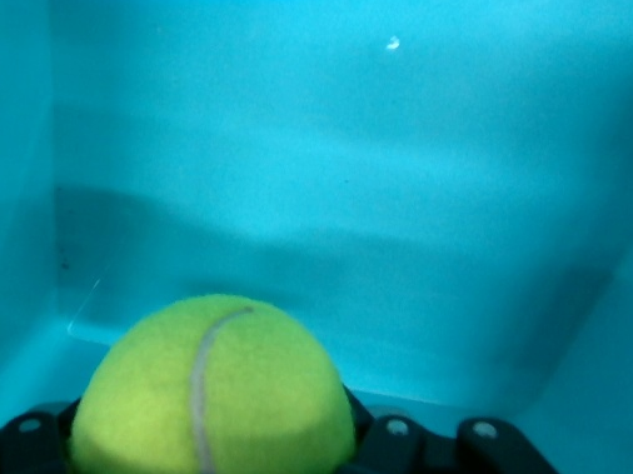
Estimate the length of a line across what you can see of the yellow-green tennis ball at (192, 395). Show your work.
Physical span: about 5.9 cm
Opposite edges: (83, 395), (345, 395)
Span in the image = 345 - 83 = 262 px
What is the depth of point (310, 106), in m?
0.170
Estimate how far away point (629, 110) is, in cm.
16.3
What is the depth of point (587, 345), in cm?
19.1
